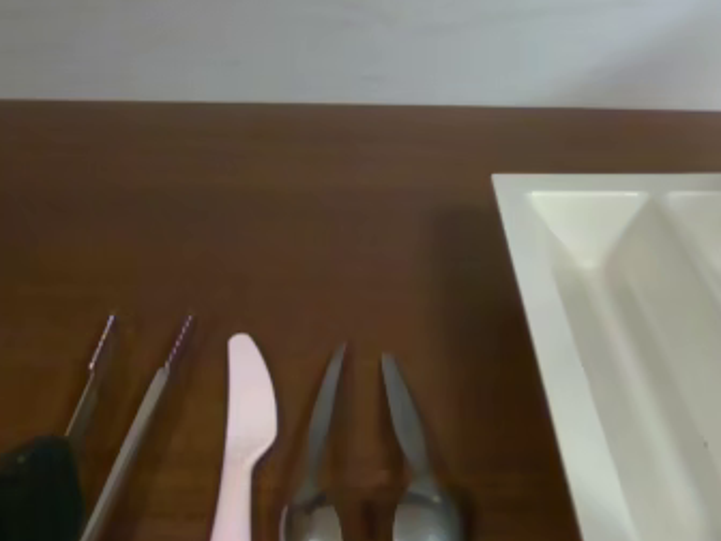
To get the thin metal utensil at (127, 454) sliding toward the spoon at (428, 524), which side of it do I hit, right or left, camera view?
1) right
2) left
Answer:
2
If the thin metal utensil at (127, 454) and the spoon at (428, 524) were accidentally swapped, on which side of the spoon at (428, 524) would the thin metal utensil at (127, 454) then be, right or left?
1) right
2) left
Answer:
1
